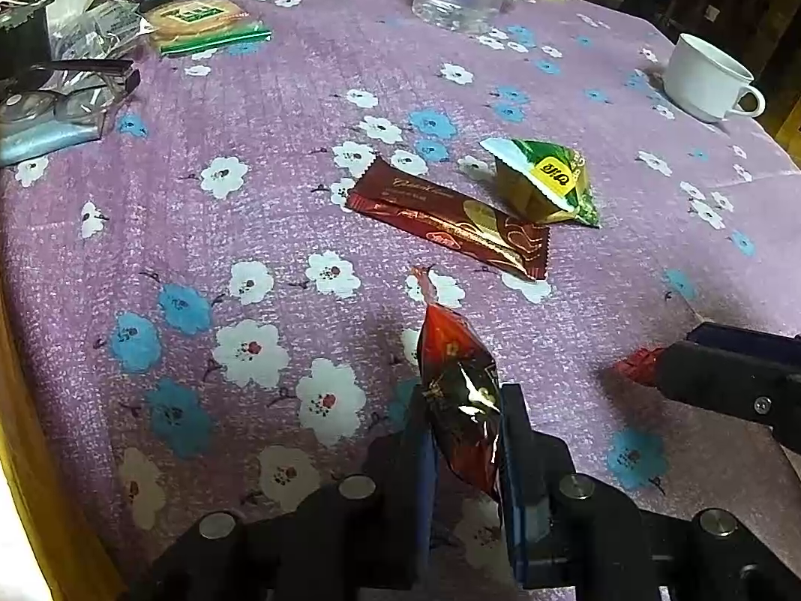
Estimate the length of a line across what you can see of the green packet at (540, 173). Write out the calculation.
Actual span ~ 3.6 cm
Edge pixels: (537, 222), (543, 141)
Span in the image = sqrt((543 - 537)**2 + (222 - 141)**2) = 81 px
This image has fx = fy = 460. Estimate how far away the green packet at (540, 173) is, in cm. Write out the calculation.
Depth = focal length * actual span / span in the image = 460 * 3.6 / 81 = 20.4 cm
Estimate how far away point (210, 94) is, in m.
0.21
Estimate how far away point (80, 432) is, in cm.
9.7
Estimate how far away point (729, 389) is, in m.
0.12
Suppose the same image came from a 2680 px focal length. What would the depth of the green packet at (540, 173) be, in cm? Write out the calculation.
Depth = focal length * actual span / span in the image = 2680 * 3.6 / 81 = 119.1 cm
